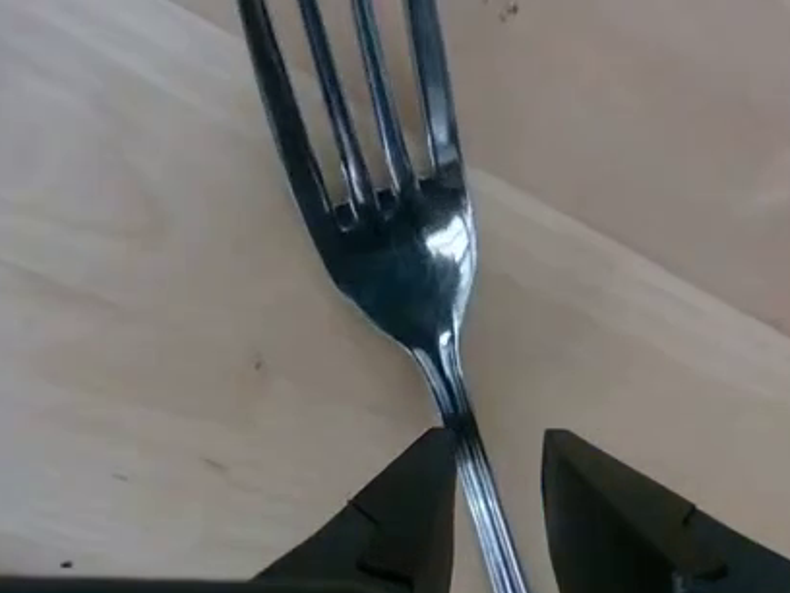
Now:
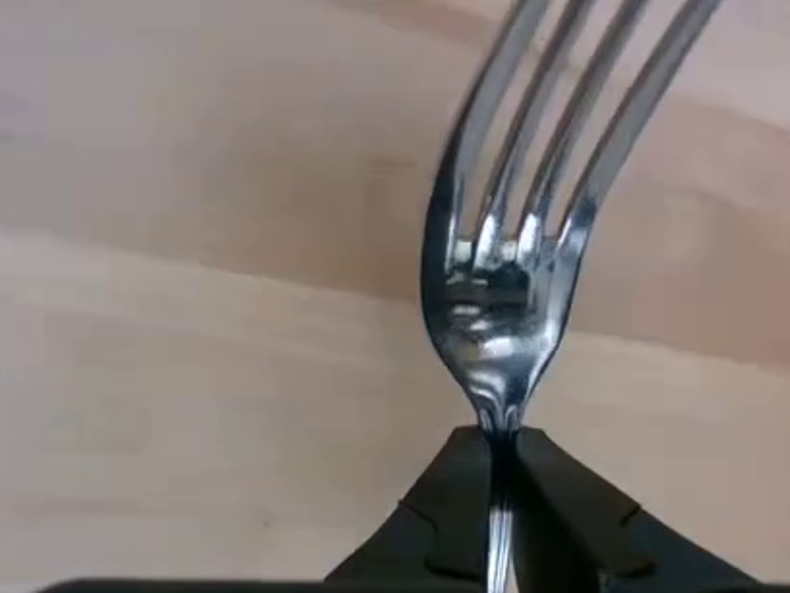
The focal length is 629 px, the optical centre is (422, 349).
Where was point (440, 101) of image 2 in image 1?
out of view
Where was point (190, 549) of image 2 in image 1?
[174, 370]
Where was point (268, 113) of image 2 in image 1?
out of view
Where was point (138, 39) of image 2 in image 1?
out of view
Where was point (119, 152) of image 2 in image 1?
out of view
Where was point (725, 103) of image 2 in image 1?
out of view
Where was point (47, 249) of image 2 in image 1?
out of view
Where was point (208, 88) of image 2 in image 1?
out of view
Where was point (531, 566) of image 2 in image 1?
on the gripper
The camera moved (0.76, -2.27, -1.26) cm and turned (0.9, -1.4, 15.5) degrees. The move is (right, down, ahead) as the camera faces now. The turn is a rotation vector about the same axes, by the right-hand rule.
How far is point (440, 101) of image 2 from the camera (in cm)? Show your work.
Same point in image 1: out of view, so can't triangulate
Depth ≈ 11.2 cm
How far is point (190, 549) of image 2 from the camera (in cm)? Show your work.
Same point in image 1: (174, 370)
Lens distortion: small
Corrected for the turn = (174, 370) rotated by (-0.9, 1.4, -15.5) degrees = (207, 443)
Parallax in y = 443 - 549 = -106 px
Pixels from centre = 443 - 349 = 94 px
Depth = (focal length · move down - pixels from centre · move ahead) / parallax = (629 · (-2.27) - 94 · (-1.26)) / (-106) = (-1427.83 - (-118.44)) / (-106) = -1309.39 / (-106) = 12.4 cm
